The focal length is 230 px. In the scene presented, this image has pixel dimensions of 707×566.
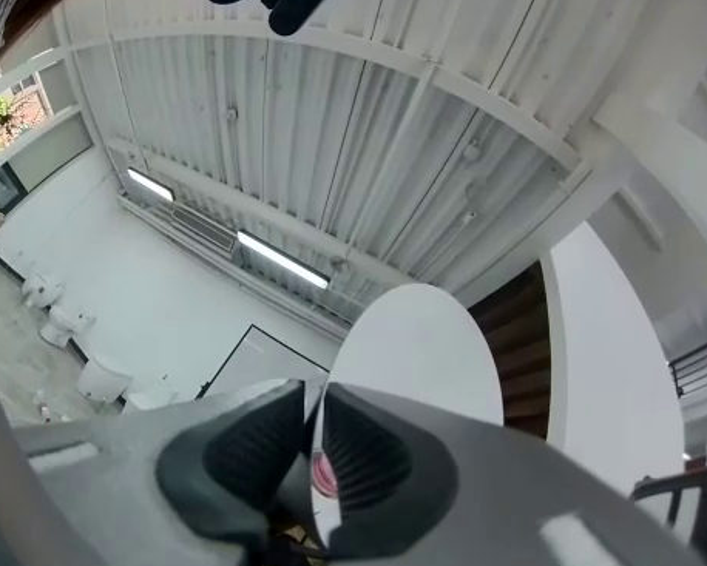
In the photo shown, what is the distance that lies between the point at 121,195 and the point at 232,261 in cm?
324.8

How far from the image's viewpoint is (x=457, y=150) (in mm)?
1374

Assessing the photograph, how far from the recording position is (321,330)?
351.7 cm

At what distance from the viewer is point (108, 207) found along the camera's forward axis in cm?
307.8

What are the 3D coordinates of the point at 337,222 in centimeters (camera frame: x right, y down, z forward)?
(-15.6, -61.0, 231.1)

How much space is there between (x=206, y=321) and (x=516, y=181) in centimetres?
395.1

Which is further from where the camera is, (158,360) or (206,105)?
(158,360)

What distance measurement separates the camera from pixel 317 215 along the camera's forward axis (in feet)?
7.630

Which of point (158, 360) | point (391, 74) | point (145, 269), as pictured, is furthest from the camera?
point (145, 269)

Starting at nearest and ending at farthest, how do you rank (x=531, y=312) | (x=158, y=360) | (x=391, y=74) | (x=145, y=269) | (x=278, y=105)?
(x=391, y=74)
(x=278, y=105)
(x=531, y=312)
(x=158, y=360)
(x=145, y=269)

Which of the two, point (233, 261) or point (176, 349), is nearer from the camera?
point (176, 349)

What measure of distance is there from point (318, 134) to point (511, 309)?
7.199 feet

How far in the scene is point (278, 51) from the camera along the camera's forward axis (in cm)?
115.0

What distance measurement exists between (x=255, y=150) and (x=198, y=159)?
101.9cm

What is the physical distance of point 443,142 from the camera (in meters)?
1.369

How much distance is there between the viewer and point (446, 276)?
7.604 ft

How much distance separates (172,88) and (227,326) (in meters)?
3.193

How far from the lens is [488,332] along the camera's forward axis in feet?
7.590

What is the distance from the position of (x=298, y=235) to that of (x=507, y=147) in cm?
195.2

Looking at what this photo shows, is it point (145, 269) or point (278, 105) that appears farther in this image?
point (145, 269)

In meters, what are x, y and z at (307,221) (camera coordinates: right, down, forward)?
(-0.488, -0.676, 2.451)

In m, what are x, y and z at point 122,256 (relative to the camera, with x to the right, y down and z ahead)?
(-4.103, -0.419, 2.959)

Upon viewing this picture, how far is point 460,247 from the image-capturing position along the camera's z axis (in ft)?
6.513
